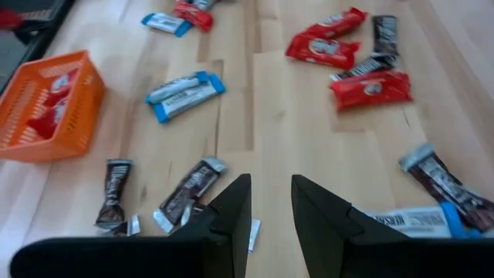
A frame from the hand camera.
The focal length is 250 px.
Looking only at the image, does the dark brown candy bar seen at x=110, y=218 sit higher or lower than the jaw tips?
The dark brown candy bar seen at x=110, y=218 is lower in the image.

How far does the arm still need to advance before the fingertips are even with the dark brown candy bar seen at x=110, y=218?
Around 0.122 metres to go.

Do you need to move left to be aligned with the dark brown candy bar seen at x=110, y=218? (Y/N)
Y

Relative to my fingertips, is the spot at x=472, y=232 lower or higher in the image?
The spot at x=472, y=232 is lower in the image.

